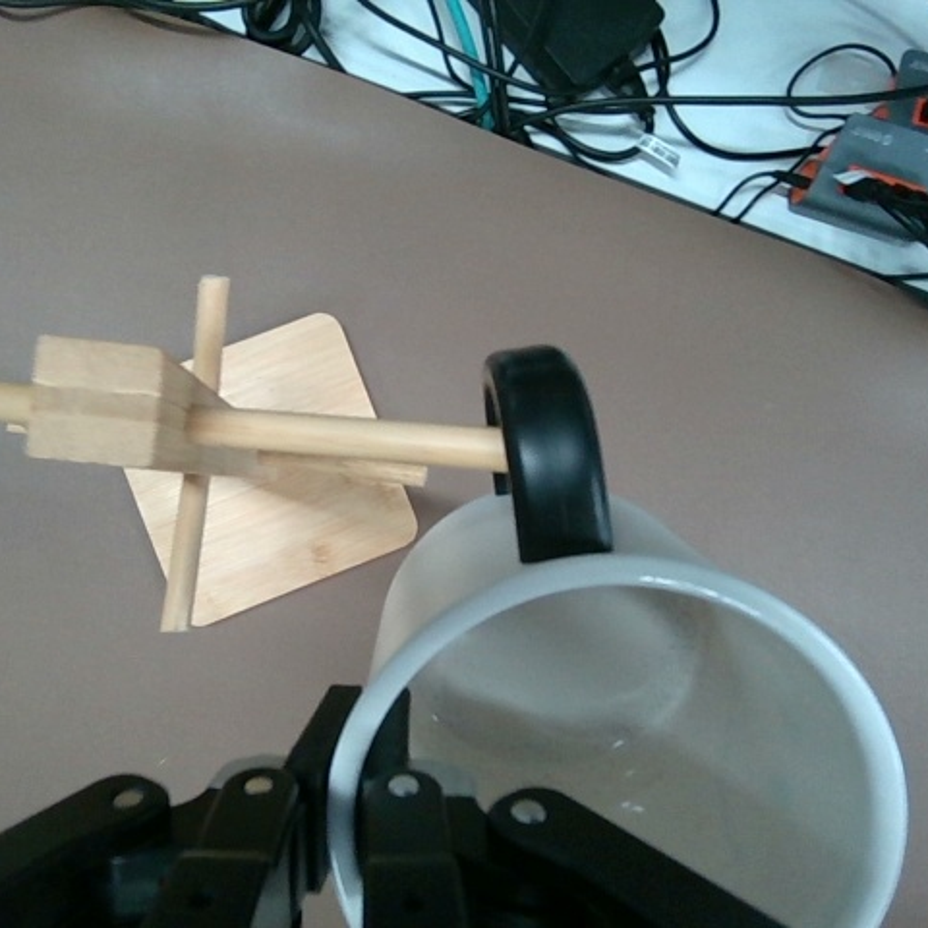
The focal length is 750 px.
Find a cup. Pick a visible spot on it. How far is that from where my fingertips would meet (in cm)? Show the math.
Where the fingertips would meet: at (359, 755), depth ≈ 16.4 cm
Cup: at (625, 677), depth ≈ 18.9 cm
Ahead = object depth − fingertip depth = 18.9 − 16.4 = 2.5 cm
Right of the fingertips ≈ 6.6 cm
Down from the fingertips ≈ -1.0 cm
Distance = √(ahead² + right² + down²) = √(2.5² + 6.6² + (-1.0)²) = 7.1 cm
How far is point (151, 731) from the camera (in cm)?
47.7
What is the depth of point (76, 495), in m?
0.478
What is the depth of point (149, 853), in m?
0.106
